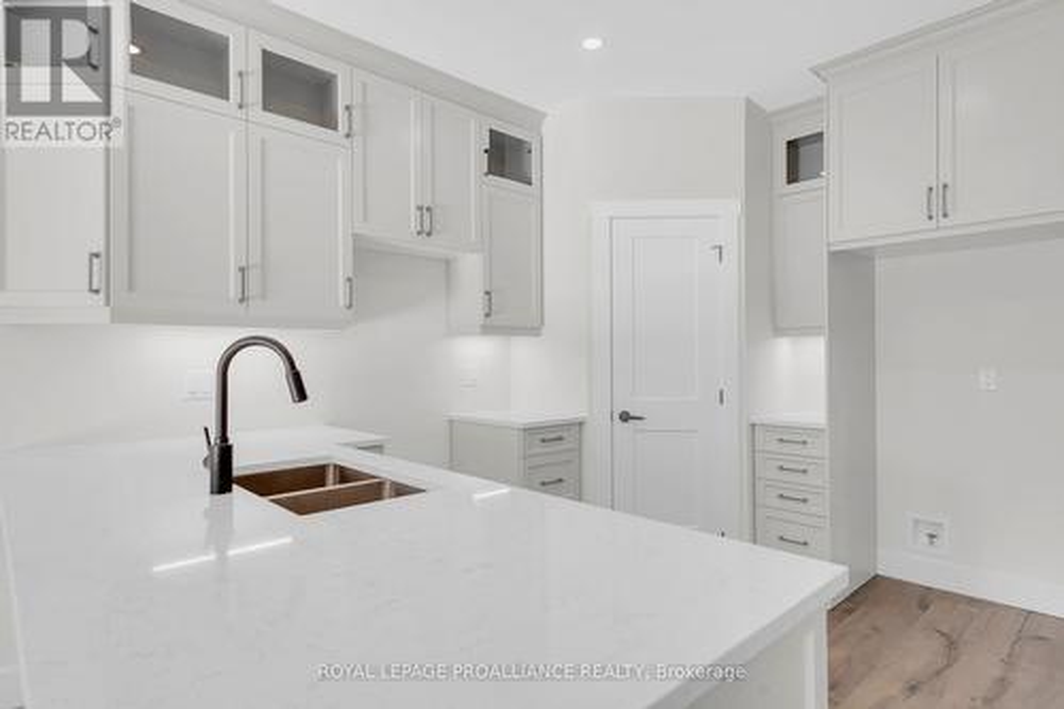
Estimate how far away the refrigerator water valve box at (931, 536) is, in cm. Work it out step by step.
Opposite edges: (911, 533), (948, 533)
Real size ~ 20.1 cm
Apparent size = 948 - 911 = 37 px
Focal length ~ 610 px
Depth = focal length * real size / apparent size = 610 * 20.1 / 37 = 331.4 cm
